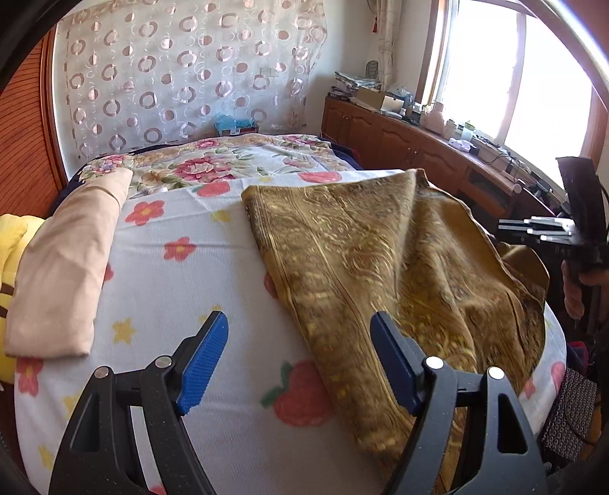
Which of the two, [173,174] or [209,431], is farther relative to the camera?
[173,174]

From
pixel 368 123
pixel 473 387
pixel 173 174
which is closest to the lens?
pixel 473 387

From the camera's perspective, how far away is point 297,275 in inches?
7.16

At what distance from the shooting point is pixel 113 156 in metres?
0.906

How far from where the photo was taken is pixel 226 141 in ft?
3.878

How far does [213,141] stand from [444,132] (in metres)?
1.541

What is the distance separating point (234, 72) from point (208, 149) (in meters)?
0.967

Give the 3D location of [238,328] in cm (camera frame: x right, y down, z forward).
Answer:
(-4.4, 5.2, 16.5)

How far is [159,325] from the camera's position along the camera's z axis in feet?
0.506

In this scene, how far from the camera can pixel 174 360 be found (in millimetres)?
70

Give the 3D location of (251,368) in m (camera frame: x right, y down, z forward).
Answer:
(-0.031, 0.075, 0.144)

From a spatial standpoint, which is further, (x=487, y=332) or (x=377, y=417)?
(x=487, y=332)

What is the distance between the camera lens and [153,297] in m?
0.170

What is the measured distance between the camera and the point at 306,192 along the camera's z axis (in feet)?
0.950

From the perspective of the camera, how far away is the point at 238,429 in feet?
0.368

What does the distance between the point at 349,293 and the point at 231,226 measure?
0.149m

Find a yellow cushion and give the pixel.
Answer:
(11,236)

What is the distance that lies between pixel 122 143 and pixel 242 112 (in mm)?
1050
